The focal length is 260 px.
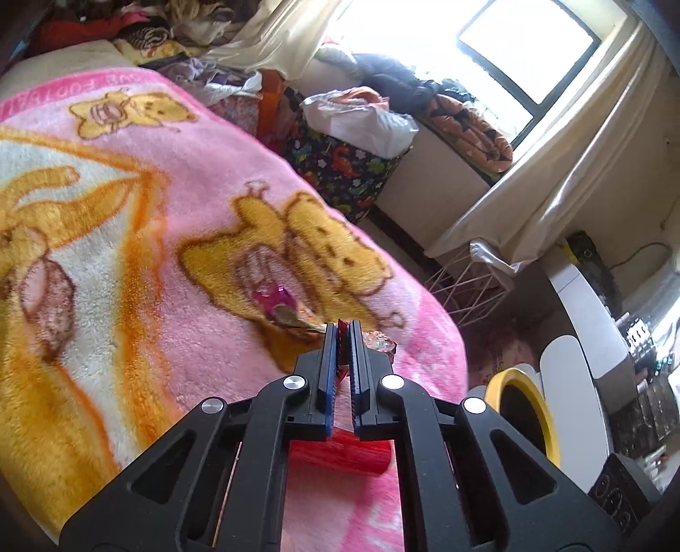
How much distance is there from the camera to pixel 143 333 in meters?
0.119

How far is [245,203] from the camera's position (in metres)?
0.232

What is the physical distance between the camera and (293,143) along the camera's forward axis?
1046 millimetres

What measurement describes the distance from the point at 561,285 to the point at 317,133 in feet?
3.957

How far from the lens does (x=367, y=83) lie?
1.131 metres

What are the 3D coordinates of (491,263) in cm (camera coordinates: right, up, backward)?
(67.6, 3.2, -102.3)

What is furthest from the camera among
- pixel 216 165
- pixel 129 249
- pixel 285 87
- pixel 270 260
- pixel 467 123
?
pixel 285 87

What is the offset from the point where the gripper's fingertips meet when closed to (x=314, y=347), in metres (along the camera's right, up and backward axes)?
(-0.019, -0.025, -0.067)

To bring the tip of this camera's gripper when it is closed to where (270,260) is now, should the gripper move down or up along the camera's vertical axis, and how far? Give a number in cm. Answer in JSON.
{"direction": "up", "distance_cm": 4.3}

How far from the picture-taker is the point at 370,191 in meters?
1.115

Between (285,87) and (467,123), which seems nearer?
(467,123)

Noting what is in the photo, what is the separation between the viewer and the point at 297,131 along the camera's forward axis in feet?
3.307

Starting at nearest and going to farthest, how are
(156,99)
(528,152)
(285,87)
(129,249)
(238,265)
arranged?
(129,249)
(238,265)
(156,99)
(528,152)
(285,87)

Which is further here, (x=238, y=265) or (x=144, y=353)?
(x=238, y=265)

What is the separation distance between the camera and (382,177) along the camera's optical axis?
1.072 m

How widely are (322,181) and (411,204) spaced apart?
570mm

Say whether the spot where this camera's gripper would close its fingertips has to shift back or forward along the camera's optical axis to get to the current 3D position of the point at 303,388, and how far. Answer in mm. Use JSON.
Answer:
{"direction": "back", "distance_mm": 56}

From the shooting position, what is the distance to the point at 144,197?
17.7 cm

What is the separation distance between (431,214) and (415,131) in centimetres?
48.7

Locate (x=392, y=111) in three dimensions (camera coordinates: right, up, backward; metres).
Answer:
(0.248, 0.741, -1.039)

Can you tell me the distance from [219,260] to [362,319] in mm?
142

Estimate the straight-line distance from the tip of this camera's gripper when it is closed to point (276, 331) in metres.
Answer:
0.074

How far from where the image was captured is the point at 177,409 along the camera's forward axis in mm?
105

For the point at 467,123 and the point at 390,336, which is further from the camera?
the point at 467,123

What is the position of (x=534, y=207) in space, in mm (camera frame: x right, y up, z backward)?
(934, 300, -970)

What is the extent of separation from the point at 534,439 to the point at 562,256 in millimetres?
1006

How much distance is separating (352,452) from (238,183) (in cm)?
25.8
